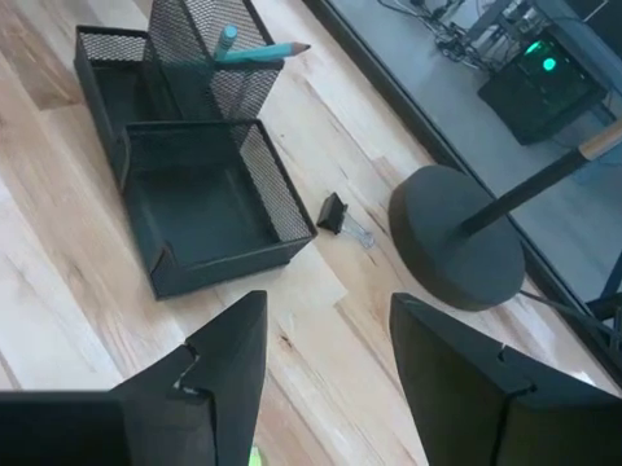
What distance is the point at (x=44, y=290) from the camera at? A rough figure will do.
Close to 24 cm.
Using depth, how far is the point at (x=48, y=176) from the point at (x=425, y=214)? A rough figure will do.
31 cm
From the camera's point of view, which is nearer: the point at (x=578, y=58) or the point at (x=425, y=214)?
the point at (x=425, y=214)
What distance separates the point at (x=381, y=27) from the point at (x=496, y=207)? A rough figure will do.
245 cm or so.
